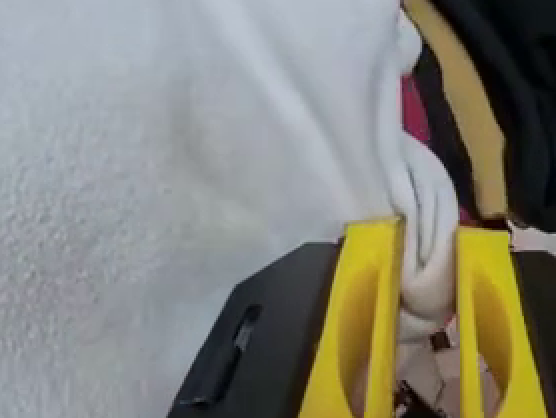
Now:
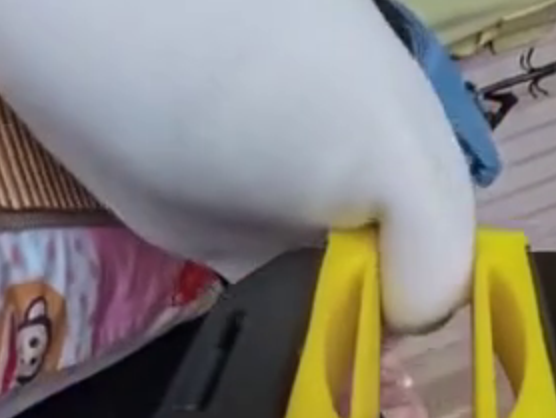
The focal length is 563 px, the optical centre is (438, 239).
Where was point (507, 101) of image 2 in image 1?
out of view
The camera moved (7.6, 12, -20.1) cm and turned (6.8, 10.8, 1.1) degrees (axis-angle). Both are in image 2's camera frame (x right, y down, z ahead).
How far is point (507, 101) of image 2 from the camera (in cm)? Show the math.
In image 1: out of view, so can't triangulate
Depth ≈ 246.7 cm
